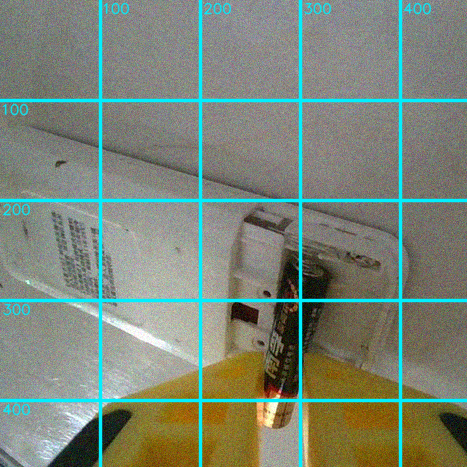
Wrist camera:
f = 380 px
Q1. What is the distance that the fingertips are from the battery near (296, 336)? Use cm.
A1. My estimate: 1.4 centimetres.

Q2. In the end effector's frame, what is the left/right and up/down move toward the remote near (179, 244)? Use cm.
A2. Translate 2.5 centimetres to the left and 3.0 centimetres up.

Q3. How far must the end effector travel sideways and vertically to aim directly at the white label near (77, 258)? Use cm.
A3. The move is 5.8 centimetres to the left and 1.8 centimetres up.

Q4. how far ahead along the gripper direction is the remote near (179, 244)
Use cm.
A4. About 1.0 centimetres along the axis.

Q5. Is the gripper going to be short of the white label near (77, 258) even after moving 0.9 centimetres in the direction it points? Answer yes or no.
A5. yes

